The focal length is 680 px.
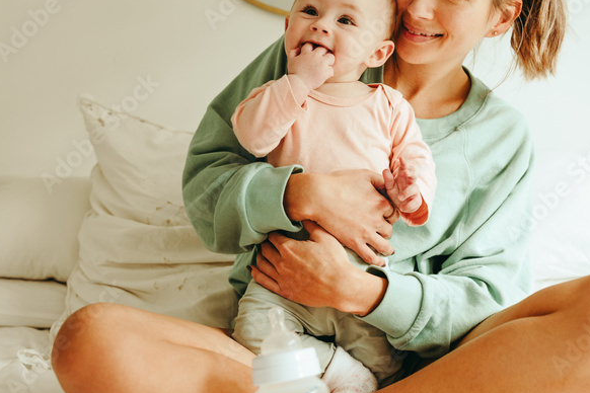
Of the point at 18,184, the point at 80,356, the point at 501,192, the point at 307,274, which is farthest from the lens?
the point at 18,184

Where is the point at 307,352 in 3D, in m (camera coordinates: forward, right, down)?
(0.77, 0.01, 0.17)

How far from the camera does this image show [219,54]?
2074 mm

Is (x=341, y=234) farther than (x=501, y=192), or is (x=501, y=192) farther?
(x=501, y=192)

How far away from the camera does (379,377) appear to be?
3.58 ft

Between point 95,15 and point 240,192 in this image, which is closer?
point 240,192

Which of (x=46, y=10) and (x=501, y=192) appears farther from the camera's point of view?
(x=46, y=10)

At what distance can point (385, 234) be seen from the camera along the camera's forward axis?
1053 millimetres

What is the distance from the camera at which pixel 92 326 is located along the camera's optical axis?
33.1 inches

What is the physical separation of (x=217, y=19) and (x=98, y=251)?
0.87m

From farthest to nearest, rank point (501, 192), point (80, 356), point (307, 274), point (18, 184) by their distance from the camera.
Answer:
point (18, 184) → point (501, 192) → point (307, 274) → point (80, 356)

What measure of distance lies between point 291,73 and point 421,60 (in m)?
0.28

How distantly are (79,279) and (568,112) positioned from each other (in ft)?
5.19

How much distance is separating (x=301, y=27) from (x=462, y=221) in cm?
44

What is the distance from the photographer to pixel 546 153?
1963 mm

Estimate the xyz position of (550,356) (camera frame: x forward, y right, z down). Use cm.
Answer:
(86, 33, 20)

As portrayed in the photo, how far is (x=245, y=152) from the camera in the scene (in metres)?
1.19

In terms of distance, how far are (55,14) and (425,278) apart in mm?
1509

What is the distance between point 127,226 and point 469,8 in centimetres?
86

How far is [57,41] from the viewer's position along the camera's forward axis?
80.4 inches

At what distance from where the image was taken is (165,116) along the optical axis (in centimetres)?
208

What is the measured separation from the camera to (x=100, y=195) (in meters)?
1.64

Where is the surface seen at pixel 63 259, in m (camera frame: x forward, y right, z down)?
(1.66, -0.55, 0.15)
